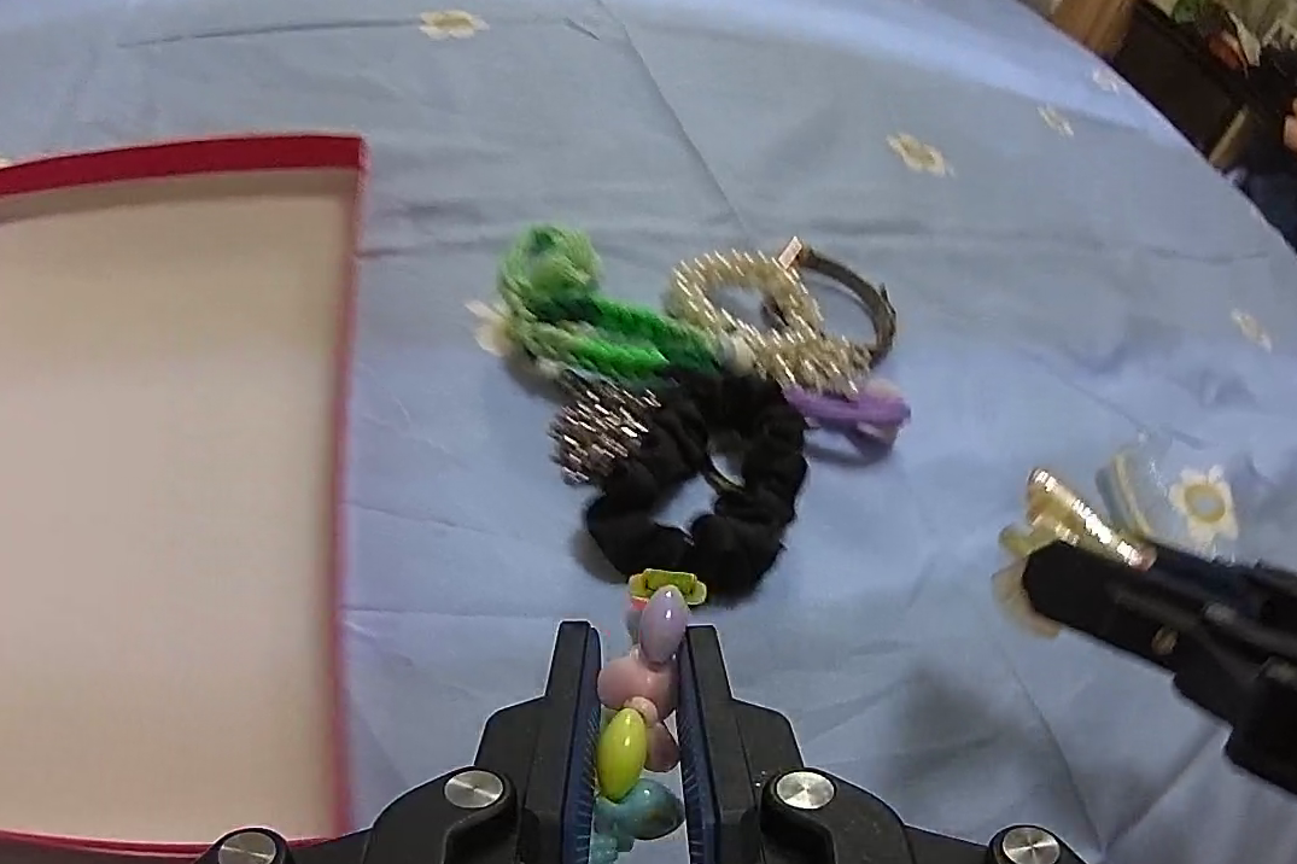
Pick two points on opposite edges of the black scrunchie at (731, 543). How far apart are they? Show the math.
True size: about 5.4 cm
Edge pixels: (627, 457), (794, 505)
Size in the image = sqrt((794 - 627)^2 + (505 - 457)^2) = 174 px
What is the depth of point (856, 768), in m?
0.187
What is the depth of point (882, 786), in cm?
18.4
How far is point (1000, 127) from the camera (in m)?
0.545
